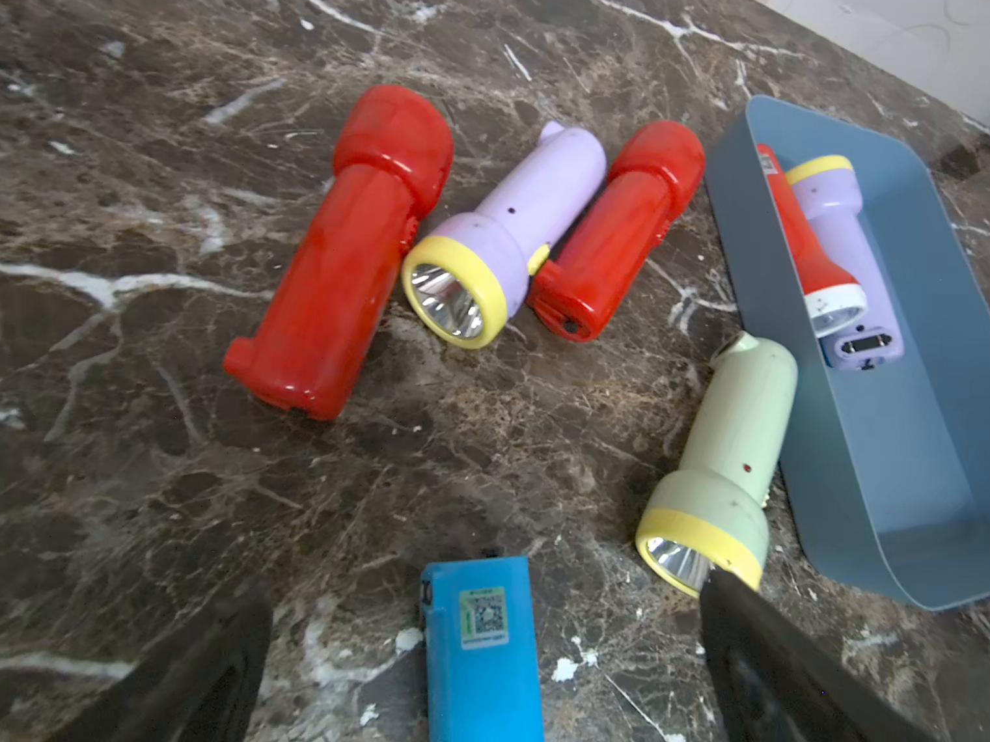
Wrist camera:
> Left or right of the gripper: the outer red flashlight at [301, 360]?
left
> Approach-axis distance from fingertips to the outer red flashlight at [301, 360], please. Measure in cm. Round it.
6
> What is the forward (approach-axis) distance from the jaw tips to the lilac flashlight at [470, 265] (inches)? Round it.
4
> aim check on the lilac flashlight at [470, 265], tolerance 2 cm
No.
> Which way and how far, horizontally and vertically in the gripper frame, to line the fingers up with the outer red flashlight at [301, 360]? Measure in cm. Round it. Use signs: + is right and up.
[-6, 2]
